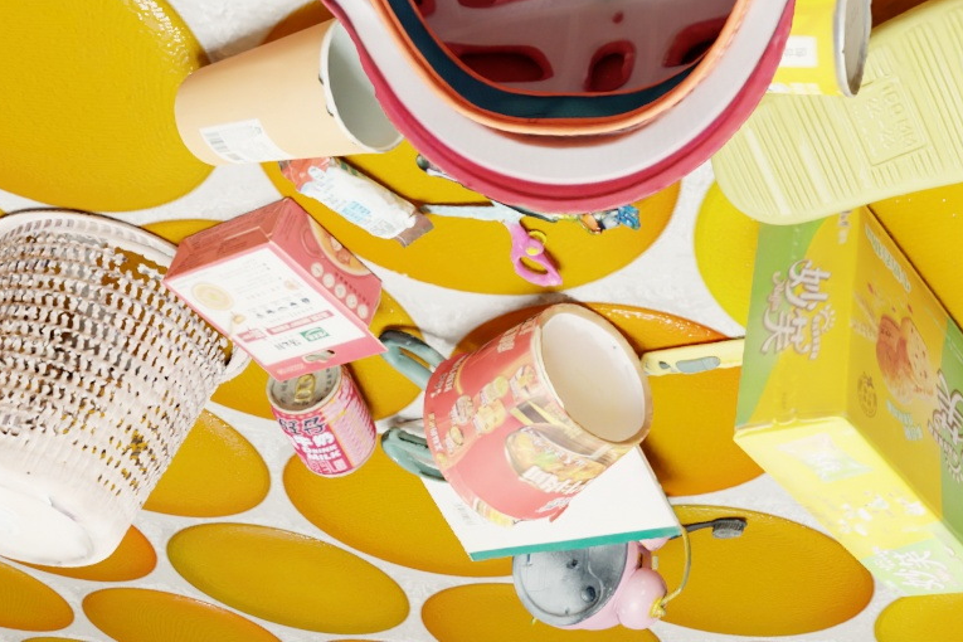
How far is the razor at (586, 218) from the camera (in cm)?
69.6
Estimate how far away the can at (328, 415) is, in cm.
91.8
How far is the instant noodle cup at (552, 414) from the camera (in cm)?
80.3
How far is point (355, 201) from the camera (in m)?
0.729
